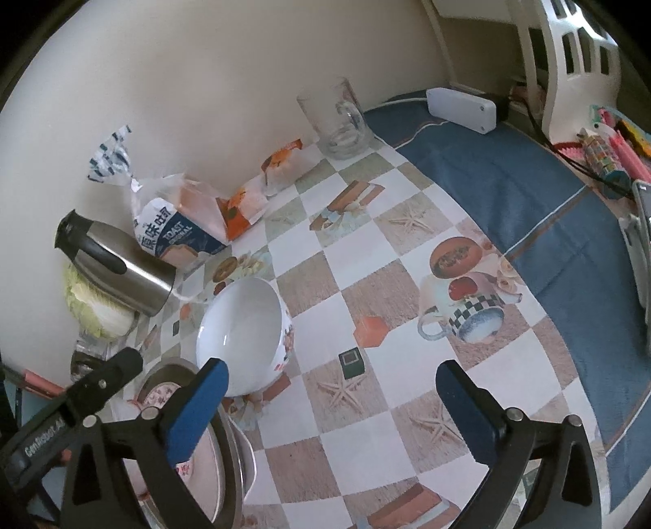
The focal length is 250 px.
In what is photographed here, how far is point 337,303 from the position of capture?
0.243m

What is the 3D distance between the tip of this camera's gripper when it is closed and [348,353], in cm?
9.1

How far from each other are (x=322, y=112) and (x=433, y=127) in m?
0.166

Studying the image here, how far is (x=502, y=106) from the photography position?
235 mm

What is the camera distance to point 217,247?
0.373 metres

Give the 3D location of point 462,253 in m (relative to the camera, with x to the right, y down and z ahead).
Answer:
(0.121, -0.030, 0.206)

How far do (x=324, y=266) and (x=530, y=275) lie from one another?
8.22 inches

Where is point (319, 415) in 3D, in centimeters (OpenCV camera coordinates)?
(-0.9, 11.4, 20.1)

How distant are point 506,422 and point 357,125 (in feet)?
1.113

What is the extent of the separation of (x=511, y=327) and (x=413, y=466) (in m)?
0.133

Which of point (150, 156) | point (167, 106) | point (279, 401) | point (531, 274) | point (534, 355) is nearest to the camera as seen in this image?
point (534, 355)

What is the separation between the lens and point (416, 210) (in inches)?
9.75

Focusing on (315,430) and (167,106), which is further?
(167,106)

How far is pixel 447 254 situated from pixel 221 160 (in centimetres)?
41.9

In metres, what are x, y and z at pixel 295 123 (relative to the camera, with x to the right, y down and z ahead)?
(-0.064, -0.300, 0.388)

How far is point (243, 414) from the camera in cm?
23.3

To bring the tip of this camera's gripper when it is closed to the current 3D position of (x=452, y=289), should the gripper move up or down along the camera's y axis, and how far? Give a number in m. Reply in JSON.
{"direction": "up", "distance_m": 0.034}

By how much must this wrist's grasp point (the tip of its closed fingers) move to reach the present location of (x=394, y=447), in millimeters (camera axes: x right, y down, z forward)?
(50, 89, 32)

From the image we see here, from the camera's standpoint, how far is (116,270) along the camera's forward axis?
0.290 meters

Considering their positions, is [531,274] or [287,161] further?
[287,161]

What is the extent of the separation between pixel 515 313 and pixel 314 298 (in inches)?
7.57

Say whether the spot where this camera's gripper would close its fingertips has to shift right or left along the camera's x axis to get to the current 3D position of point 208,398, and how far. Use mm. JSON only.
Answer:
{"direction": "left", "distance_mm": 48}

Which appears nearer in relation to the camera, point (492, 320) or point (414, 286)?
point (492, 320)

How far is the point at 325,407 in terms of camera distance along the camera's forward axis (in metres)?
0.202

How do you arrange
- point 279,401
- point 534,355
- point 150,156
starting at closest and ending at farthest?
point 534,355 < point 279,401 < point 150,156

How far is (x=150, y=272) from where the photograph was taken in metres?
0.387

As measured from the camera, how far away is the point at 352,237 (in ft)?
0.887
